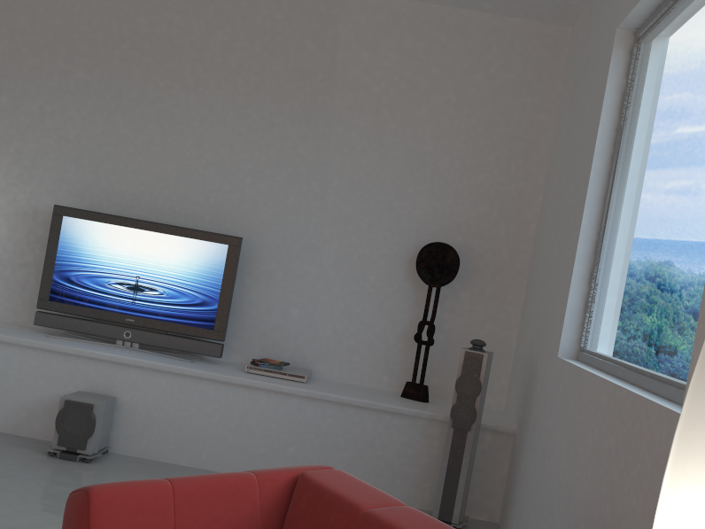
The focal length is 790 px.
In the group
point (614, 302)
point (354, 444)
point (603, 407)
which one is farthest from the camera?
point (354, 444)

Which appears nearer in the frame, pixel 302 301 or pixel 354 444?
pixel 354 444

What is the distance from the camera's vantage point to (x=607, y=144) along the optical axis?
4218 mm

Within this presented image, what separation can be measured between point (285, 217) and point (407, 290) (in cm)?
105

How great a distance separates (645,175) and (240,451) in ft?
10.2

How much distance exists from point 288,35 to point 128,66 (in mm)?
1205

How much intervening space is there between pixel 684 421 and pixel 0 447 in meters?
4.80

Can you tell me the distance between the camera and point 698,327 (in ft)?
5.97

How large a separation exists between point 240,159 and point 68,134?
1.29 metres

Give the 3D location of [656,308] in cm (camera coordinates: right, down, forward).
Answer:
(123, 18, 313)

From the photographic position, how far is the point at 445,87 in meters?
5.78

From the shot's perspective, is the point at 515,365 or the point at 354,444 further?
the point at 515,365

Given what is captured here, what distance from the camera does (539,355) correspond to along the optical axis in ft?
15.5

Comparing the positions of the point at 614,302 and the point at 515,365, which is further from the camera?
the point at 515,365

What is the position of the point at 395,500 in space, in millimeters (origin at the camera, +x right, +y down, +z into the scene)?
(142, 777, 2565)

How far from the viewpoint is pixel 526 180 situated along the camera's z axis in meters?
5.73

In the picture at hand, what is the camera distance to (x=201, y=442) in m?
5.22

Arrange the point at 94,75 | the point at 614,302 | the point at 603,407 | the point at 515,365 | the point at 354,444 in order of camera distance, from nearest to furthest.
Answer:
the point at 603,407 → the point at 614,302 → the point at 354,444 → the point at 515,365 → the point at 94,75

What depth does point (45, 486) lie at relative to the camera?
14.3ft

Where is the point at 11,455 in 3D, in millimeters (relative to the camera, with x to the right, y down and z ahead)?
(-2069, 1165, 4822)

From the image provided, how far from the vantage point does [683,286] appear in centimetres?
288

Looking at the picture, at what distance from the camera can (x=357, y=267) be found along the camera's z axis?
5789 mm

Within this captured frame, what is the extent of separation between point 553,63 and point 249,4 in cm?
228
